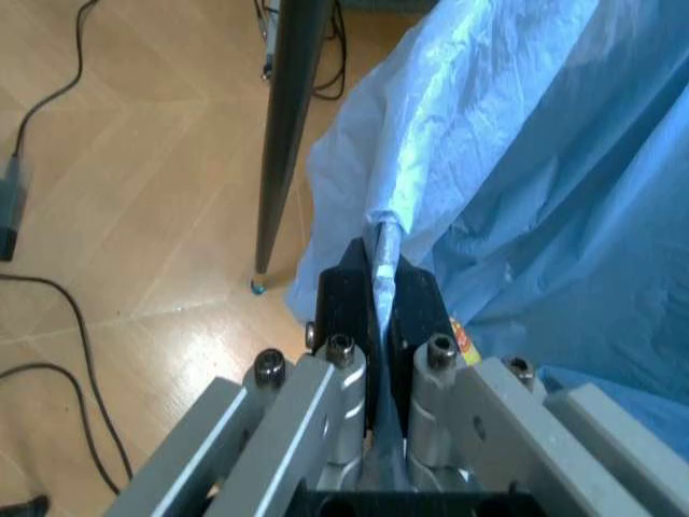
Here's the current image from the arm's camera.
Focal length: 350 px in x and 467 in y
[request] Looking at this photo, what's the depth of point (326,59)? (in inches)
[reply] 38.5 in.
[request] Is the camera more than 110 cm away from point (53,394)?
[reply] Nope.
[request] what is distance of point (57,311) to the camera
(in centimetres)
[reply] 73.0 cm.
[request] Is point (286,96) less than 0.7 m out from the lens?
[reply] Yep.
